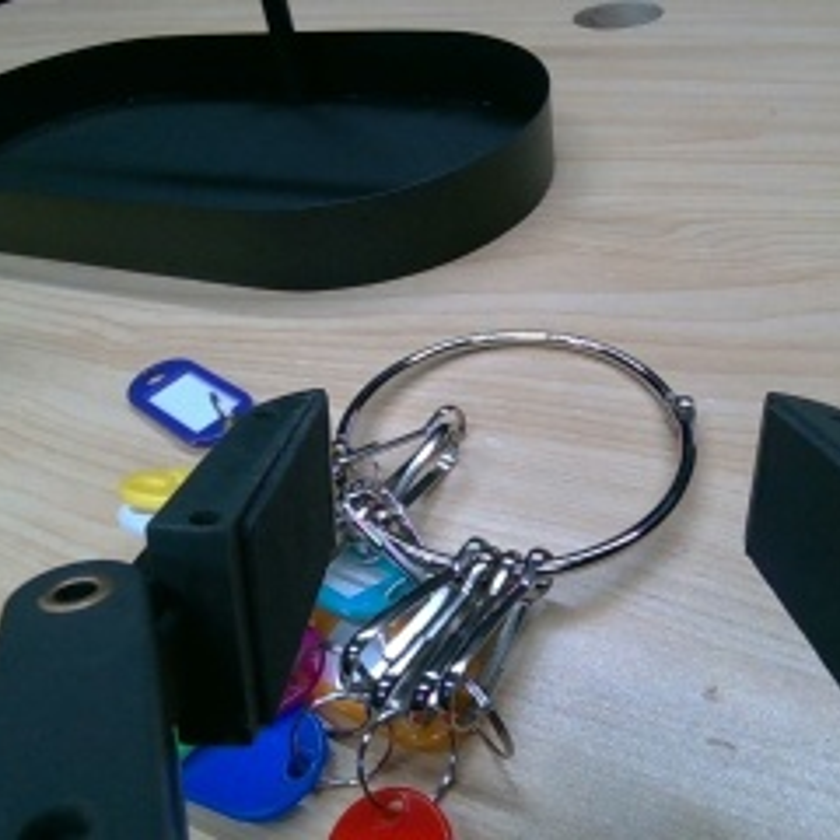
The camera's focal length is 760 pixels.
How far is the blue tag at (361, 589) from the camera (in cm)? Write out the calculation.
Actual size: about 1.6 cm
Endpoints: (344, 621), (382, 554)
Size in the image = sqrt((382 - 344)^2 + (621 - 554)^2) = 77 px
Distance from the camera = focal length * actual size / size in the image = 760 * 1.6 / 77 = 15.8 cm
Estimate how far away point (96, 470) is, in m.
0.199
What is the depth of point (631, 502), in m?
0.170
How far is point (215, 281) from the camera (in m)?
0.261
